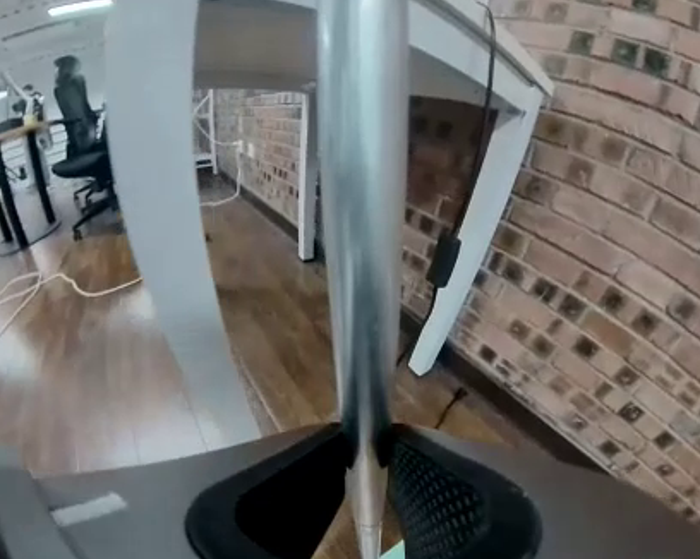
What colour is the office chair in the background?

The office chair is black.

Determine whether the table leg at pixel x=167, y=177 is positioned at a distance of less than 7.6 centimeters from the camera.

no

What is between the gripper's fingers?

A shiny metal rod is between the gripper's fingers.

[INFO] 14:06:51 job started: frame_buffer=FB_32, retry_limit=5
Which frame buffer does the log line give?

The log line gives the frame buffer as FB_32.

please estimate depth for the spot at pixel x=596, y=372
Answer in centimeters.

about 39.2 centimeters

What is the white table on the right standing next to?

A brick wall

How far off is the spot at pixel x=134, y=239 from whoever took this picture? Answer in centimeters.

about 14.6 centimeters

